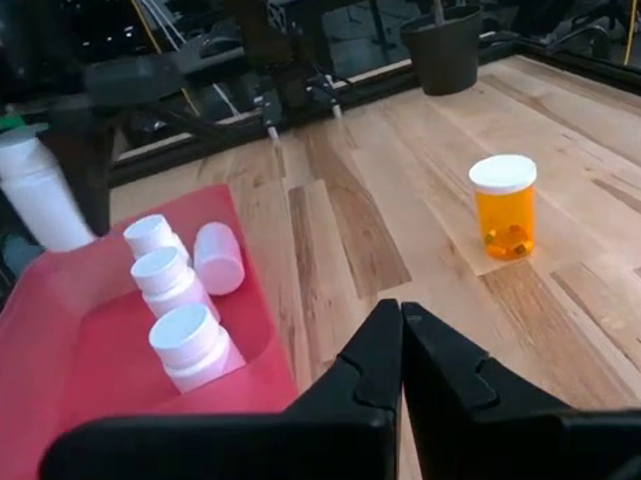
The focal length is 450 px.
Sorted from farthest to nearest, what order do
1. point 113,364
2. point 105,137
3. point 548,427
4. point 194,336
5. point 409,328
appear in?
point 113,364, point 105,137, point 194,336, point 409,328, point 548,427

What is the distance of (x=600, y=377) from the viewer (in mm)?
220

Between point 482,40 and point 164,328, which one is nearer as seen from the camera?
point 164,328

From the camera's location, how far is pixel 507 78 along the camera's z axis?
624 millimetres

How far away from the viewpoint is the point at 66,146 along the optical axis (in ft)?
0.857

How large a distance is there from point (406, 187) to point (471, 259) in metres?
0.144

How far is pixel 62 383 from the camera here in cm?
36.7

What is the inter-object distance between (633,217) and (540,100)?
0.895 ft

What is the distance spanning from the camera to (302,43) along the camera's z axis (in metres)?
0.662

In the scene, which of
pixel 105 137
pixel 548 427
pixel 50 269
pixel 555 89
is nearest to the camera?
pixel 548 427

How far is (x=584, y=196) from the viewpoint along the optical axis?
13.69 inches

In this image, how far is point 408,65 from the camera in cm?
75.4

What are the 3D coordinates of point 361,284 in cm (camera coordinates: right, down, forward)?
(3.4, 3.5, 35.0)

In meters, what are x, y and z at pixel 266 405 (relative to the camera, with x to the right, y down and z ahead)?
(-0.028, 0.090, 0.245)

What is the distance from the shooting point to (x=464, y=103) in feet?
1.951

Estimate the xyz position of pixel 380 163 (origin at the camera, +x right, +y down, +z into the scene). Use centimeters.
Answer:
(7.2, -9.0, 51.9)

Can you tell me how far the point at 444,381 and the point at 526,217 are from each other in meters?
0.268

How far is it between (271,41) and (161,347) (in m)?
0.493

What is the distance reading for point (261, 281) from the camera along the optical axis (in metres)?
0.397

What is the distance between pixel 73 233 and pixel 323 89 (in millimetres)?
514

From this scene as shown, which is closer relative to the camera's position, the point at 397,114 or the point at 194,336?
the point at 194,336

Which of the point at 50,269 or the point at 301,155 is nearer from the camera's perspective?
the point at 50,269

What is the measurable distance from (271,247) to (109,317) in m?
0.160
